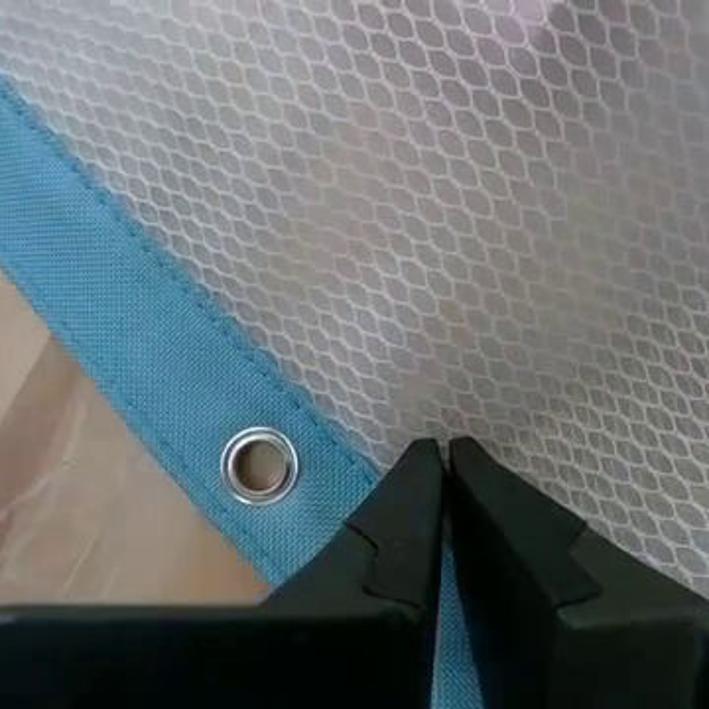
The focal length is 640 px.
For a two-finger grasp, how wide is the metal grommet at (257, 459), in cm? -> 1.2cm
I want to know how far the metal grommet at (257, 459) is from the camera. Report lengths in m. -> 0.107m
